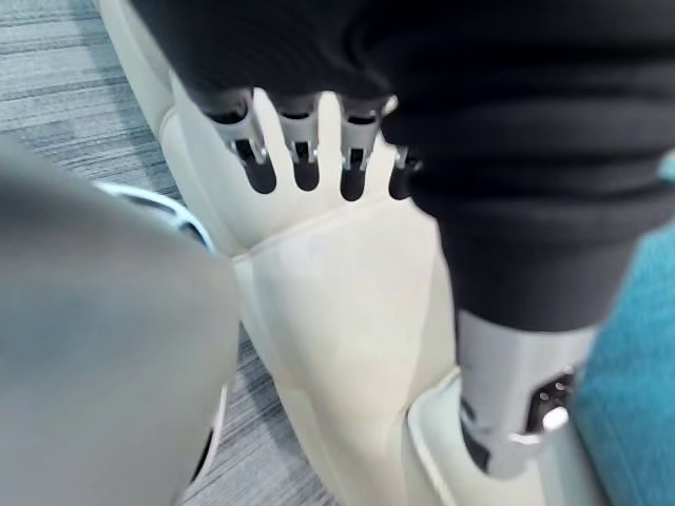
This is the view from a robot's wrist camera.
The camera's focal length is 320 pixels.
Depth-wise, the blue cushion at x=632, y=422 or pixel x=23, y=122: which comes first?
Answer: The blue cushion at x=632, y=422, it seems.
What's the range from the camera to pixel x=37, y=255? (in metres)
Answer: Maybe 0.122 m.
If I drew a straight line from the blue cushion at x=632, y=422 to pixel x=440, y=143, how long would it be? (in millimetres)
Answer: Close to 241 mm.
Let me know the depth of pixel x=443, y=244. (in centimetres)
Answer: It's about 5.7 cm away.
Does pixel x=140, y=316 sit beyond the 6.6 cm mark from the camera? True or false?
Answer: true
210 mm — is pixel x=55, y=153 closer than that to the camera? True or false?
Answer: false
